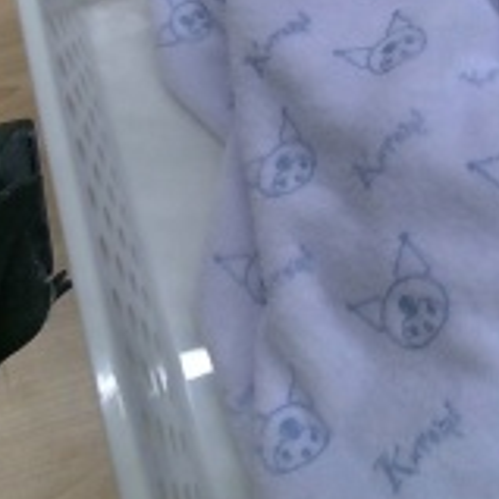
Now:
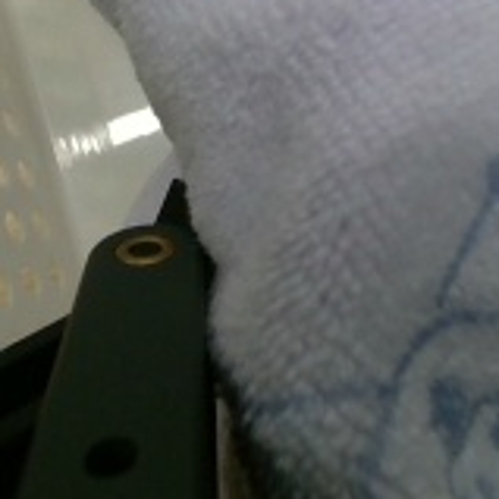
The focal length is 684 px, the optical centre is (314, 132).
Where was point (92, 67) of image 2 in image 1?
[165, 121]
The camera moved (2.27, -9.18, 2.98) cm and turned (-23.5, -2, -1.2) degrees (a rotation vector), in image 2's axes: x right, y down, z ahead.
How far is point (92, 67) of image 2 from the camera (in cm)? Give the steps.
In image 1: (165, 121)
Lens distortion: small
Corrected for the turn = (165, 121) rotated by (23.5, 2, 1.2) degrees = (180, -181)
Disparity in y = -181 - 67 = -248 px
Pixels from centre = -181 - 132 = -313 px
Depth = (focal length * move down - pixels from centre * move ahead) / disparity = (684 * (-9.18) - (-313) * 2.98) / (-248) = (-6279.12 - (-932.74)) / (-248) = -5346.38 / (-248) = 21.6 cm
